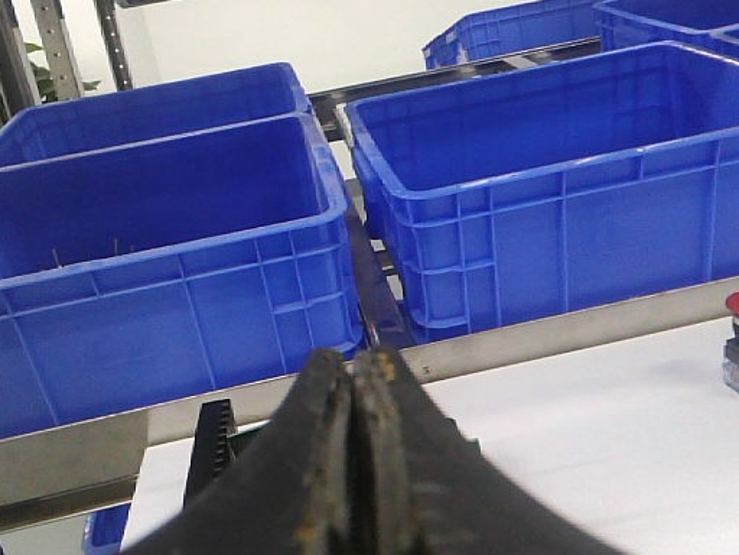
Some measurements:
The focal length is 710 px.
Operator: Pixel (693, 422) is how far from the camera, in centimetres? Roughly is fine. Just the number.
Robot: 54
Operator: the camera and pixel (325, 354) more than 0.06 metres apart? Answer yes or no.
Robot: Yes.
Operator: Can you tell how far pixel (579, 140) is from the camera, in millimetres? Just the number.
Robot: 922
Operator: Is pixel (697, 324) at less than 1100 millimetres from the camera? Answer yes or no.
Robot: Yes.
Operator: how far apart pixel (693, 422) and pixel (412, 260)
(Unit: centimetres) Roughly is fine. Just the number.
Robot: 25
